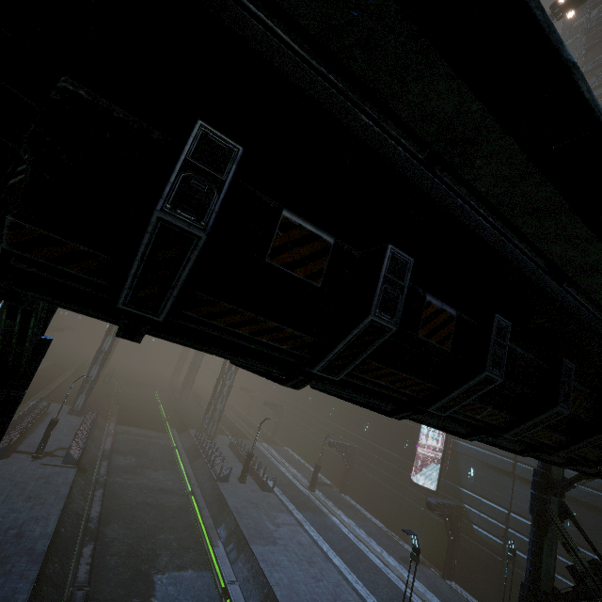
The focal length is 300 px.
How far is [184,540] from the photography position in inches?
716

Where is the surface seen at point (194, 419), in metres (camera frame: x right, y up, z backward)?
(-15.03, -16.75, -42.38)

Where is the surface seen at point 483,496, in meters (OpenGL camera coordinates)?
(13.17, -14.05, -21.67)

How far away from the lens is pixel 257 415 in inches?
2197

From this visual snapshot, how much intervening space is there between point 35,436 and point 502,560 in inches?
1333

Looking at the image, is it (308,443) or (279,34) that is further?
(308,443)

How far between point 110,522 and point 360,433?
940 inches

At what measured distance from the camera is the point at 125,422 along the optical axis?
117 feet

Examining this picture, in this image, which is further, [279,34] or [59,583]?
[59,583]

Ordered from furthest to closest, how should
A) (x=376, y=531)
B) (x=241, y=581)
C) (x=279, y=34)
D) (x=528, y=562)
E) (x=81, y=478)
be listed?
(x=376, y=531) → (x=81, y=478) → (x=241, y=581) → (x=528, y=562) → (x=279, y=34)

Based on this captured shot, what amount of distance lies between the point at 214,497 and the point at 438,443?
18.8m

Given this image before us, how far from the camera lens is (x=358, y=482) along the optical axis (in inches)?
1228

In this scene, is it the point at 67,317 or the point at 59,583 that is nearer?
the point at 59,583

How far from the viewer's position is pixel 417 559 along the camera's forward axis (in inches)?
477

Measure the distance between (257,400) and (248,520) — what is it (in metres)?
37.7

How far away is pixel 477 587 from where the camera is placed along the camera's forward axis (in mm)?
20047

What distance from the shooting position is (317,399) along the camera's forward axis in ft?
139

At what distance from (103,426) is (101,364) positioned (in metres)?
6.97

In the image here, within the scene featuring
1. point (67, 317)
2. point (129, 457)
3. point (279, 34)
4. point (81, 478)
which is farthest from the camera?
point (67, 317)

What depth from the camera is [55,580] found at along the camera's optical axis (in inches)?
498

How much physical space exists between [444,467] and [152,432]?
31.1 m

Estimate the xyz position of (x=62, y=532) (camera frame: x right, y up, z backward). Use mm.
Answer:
(-11957, -11627, -15094)

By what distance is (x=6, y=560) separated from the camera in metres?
11.9
